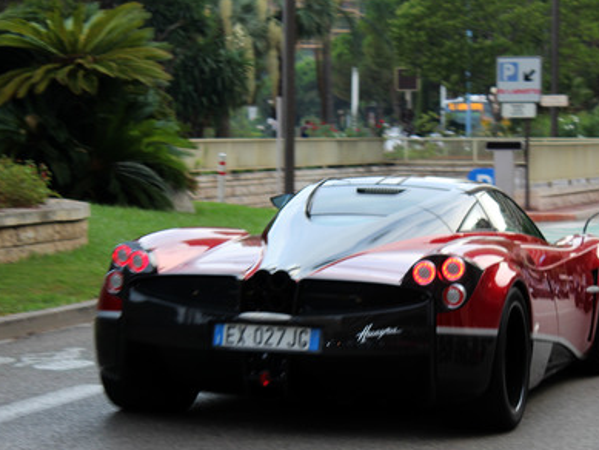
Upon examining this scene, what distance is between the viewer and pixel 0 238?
13.1 meters

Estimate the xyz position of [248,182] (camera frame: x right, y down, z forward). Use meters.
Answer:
(-1.12, -0.94, 31.36)

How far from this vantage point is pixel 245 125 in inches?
1912

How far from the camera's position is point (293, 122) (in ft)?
72.1

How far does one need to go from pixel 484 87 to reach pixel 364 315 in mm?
50438

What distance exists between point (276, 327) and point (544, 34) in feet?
170

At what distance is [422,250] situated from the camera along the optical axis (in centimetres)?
655

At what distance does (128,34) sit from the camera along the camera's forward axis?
19.1 m

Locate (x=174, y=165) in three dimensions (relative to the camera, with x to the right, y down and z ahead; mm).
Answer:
(-1752, -834, 19954)

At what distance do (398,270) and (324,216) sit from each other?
827 millimetres

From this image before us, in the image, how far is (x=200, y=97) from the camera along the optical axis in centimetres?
4811

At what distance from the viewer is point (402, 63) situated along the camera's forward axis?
59464mm

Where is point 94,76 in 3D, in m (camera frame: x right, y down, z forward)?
(-2.65, -1.92, 18.38)

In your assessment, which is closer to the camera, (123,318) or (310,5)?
(123,318)

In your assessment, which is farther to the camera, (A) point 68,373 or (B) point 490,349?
(A) point 68,373

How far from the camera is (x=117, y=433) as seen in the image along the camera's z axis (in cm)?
659

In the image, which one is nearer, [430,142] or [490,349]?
[490,349]

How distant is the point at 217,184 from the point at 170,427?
75.6 feet

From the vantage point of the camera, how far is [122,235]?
624 inches

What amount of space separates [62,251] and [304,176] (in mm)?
20557

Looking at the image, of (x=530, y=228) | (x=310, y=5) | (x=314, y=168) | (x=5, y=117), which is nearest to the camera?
(x=530, y=228)

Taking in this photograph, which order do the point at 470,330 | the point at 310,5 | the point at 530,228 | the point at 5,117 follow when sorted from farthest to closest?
the point at 310,5 > the point at 5,117 > the point at 530,228 > the point at 470,330

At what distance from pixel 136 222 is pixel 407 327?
11.3 m
